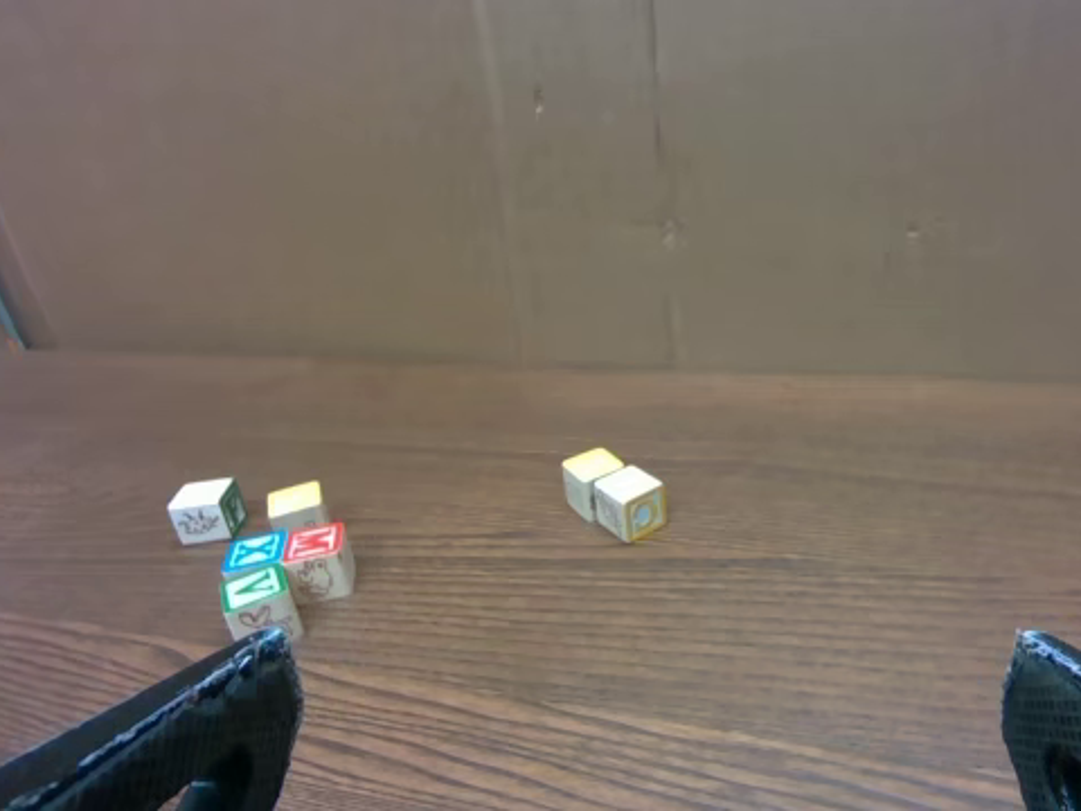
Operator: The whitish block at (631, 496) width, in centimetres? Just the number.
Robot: 4.4
